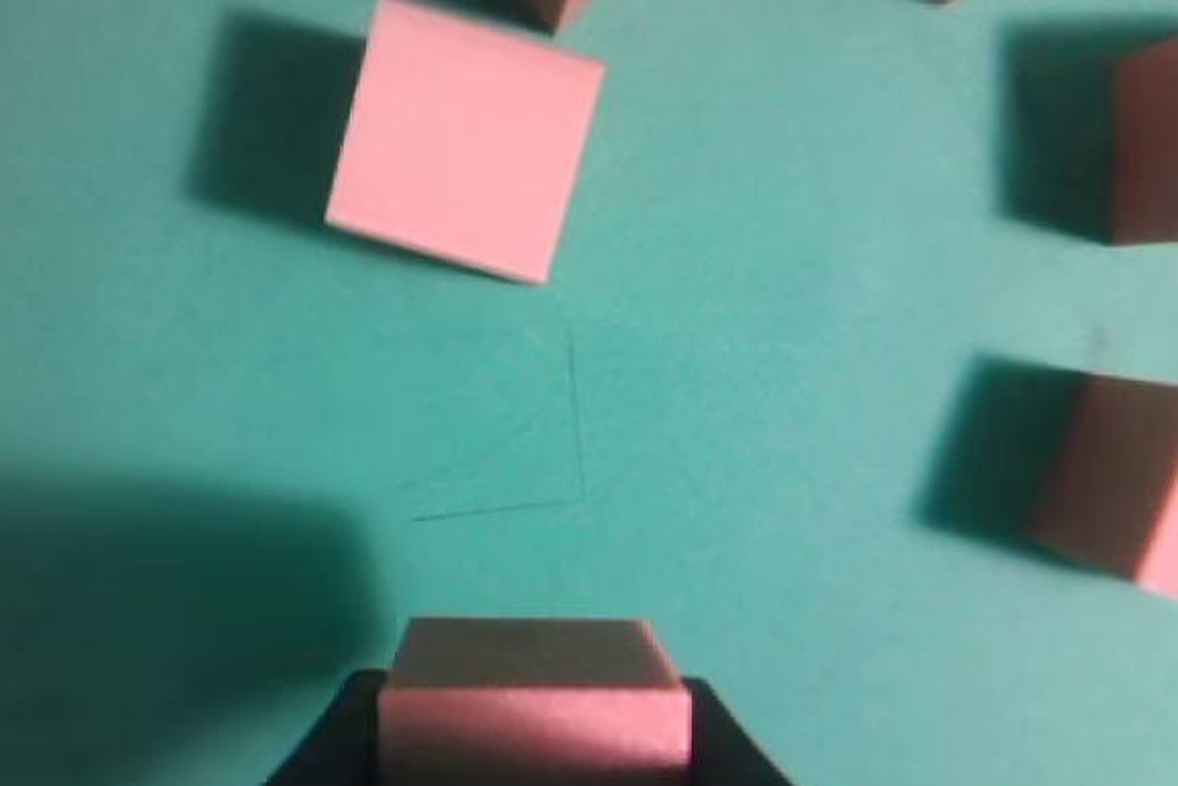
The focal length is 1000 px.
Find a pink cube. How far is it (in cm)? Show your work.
Position in the image: (470, 117)
Edge pixels: (353, 111), (574, 173)
Span in the image = √((574 − 353)² + (173 − 111)²) = 230 px
True span ≈ 2.9 cm
Distance from the camera = focal length × true span / span in the image = 1000 × 2.9 / 230 = 12.6 cm
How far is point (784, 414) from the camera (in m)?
0.165
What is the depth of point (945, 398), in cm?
16.6
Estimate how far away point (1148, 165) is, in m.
0.158
